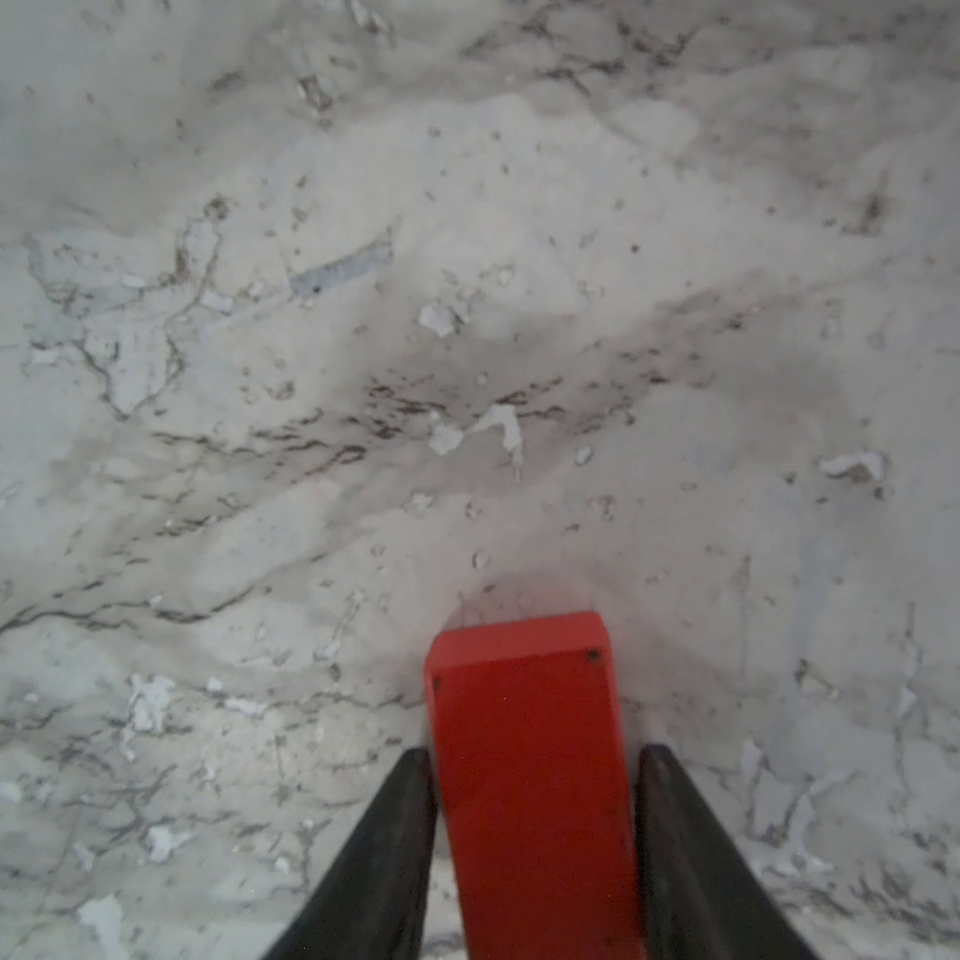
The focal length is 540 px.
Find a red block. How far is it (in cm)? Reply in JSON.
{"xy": [520, 682], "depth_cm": 8.2}
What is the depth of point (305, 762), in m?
0.10
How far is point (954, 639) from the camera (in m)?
0.10
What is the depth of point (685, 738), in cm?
9.9
